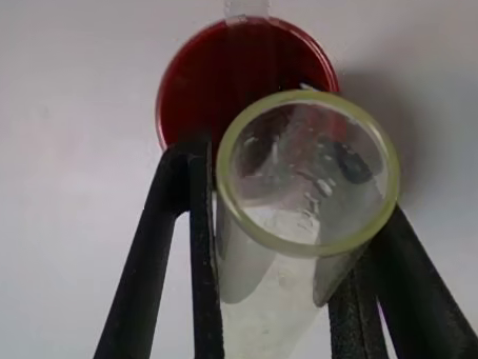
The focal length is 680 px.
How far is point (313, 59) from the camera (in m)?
0.295
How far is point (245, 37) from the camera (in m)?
0.310
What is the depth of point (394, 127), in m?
0.364
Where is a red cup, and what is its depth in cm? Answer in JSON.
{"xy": [218, 77], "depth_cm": 33.8}
